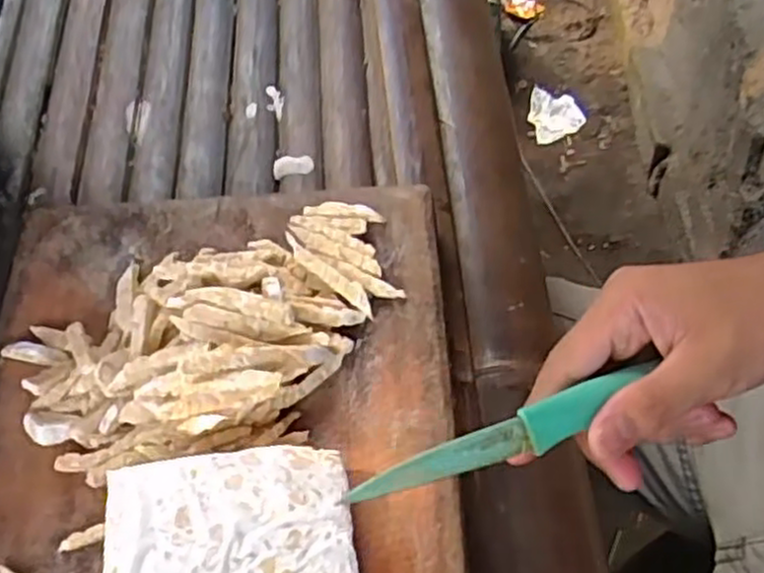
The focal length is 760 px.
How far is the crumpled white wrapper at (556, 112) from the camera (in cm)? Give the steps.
Edges: (538, 86), (539, 145)
Real size ≈ 10.8 cm
Size in pixels = √((539 − 538)² + (145 − 86)²) = 59 px
Depth = focal length × real size / size in pixels = 760 × 10.8 / 59 = 139.1 cm
